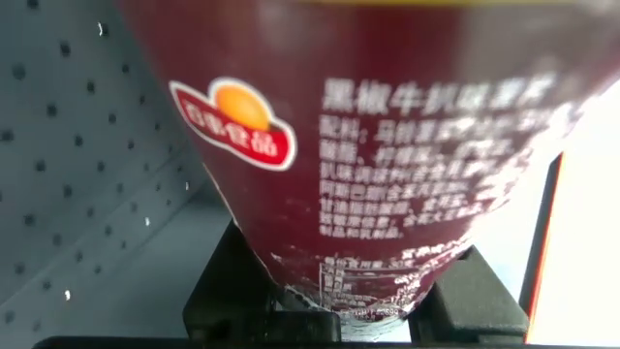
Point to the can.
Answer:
(388,145)

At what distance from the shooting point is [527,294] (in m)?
0.23

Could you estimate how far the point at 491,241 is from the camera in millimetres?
252
